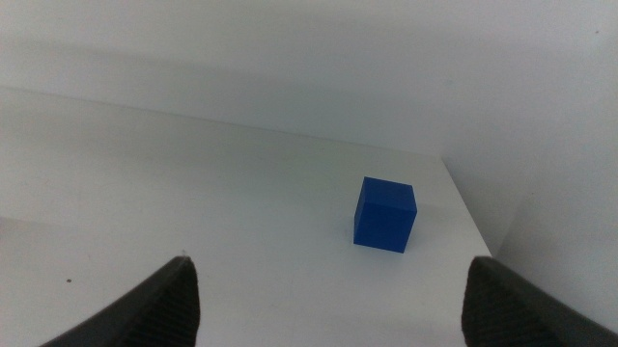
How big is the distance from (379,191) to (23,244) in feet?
0.995

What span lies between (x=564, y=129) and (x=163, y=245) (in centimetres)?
54.5

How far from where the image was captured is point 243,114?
2.090 ft

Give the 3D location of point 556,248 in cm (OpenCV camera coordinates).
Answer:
(32.9, 10.1, 58.4)

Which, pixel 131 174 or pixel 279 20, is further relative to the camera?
pixel 279 20

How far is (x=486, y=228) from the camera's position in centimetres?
71.8

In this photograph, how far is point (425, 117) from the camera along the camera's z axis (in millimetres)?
630

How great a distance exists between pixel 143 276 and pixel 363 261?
19.4 cm

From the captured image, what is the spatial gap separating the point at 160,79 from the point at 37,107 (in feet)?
0.515

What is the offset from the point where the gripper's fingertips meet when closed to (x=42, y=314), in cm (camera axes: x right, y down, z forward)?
(-19.0, 6.6, 18.3)

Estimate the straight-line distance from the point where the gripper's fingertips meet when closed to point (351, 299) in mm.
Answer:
263

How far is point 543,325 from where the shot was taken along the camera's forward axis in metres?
0.083

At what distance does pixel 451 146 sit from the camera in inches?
25.59

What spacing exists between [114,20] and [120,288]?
0.397m

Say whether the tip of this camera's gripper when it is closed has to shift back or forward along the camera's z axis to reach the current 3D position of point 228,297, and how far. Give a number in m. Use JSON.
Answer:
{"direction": "forward", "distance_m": 0.227}

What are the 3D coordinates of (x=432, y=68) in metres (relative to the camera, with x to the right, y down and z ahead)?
(0.167, -0.142, 0.597)

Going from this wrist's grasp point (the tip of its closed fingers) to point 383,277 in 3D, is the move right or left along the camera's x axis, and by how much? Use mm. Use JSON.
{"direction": "right", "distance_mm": 62}

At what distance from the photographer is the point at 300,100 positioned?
2.049ft

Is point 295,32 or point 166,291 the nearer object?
point 166,291

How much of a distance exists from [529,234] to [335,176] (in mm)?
319

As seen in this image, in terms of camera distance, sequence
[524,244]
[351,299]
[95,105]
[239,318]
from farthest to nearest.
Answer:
[524,244] > [95,105] > [351,299] > [239,318]

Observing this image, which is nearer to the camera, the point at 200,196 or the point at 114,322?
the point at 114,322

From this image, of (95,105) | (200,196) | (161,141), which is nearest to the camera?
(200,196)

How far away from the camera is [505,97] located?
2.011ft

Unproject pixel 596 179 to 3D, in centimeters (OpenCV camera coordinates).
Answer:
(34.8, 0.9, 53.2)

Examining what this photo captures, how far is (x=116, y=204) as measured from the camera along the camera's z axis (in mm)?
419

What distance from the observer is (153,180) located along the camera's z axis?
1.533 feet
